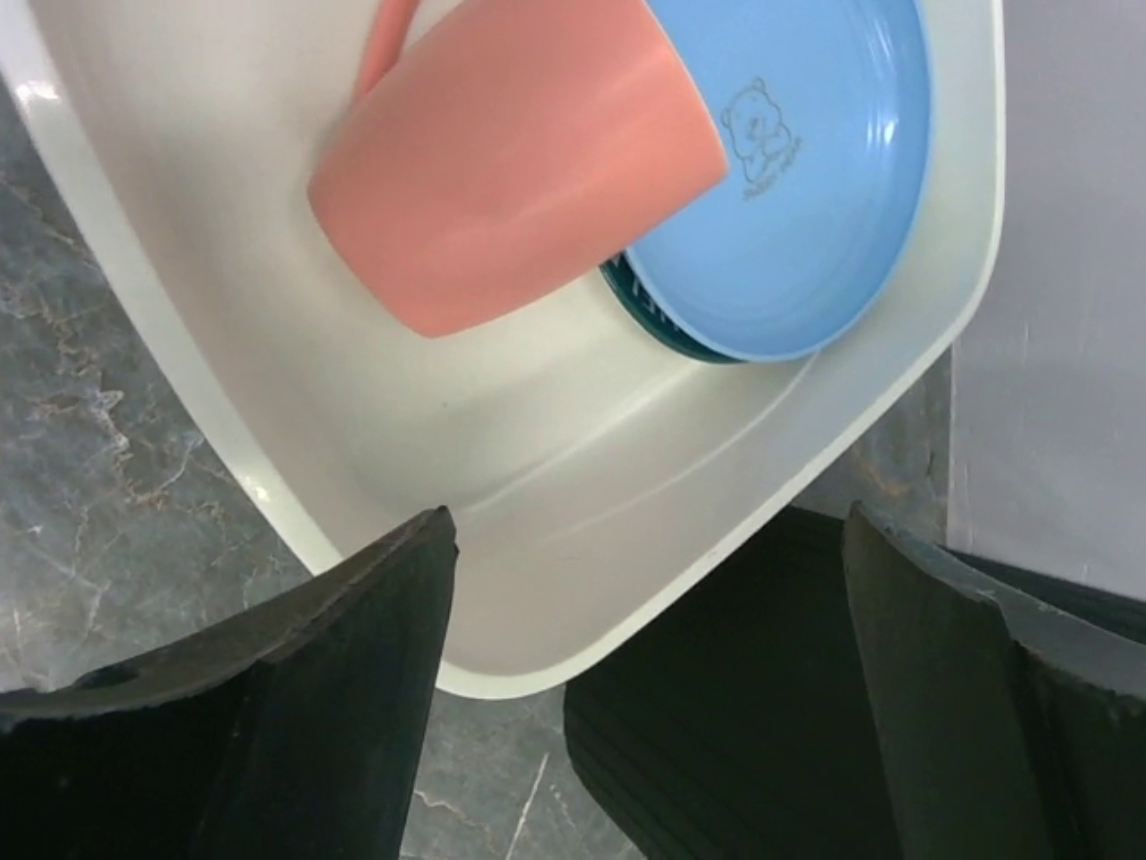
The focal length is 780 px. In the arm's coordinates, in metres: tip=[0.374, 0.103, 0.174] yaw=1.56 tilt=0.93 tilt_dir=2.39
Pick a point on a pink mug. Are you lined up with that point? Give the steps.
Pink mug: at (529, 142)
Spot straight below the gripper: (339, 402)
Error right in the image ≈ 0.023 m
Error up in the image ≈ 0.078 m
Image right, in the arm's axes = (cos(yaw), sin(yaw)) = (cos(1.56), sin(1.56)) = (0.011, 1.000)
Image up, in the arm's axes = (-sin(yaw), cos(yaw)) = (-1.000, 0.011)
Move = error right · image right + error up · image up = 0.023 · (0.011, 1.000) + 0.078 · (-1.000, 0.011) = (-0.078, 0.024) m
Target = tip + move = (0.374, 0.103) + (-0.078, 0.024) = (0.296, 0.127) m
Distance to move = √((-0.078)² + 0.024²) = 0.082 m
Lined up (within 0.02 m)? 0.082 ≥ 0.02, so no
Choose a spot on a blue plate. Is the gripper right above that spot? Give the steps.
Blue plate: at (767, 264)
Spot straight below the gripper: (339, 402)
Error right in the image ≈ 0.200 m
Error up in the image ≈ 0.042 m
Image right, in the arm's axes = (cos(yaw), sin(yaw)) = (cos(1.56), sin(1.56)) = (0.011, 1.000)
Image up, in the arm's axes = (-sin(yaw), cos(yaw)) = (-1.000, 0.011)
Move = error right · image right + error up · image up = 0.200 · (0.011, 1.000) + 0.042 · (-1.000, 0.011) = (-0.040, 0.200) m
Target = tip + move = (0.374, 0.103) + (-0.040, 0.200) = (0.334, 0.303) m
Distance to move = √((-0.040)² + 0.200²) = 0.204 m
Lined up (within 0.02 m)? 0.204 ≥ 0.02, so no
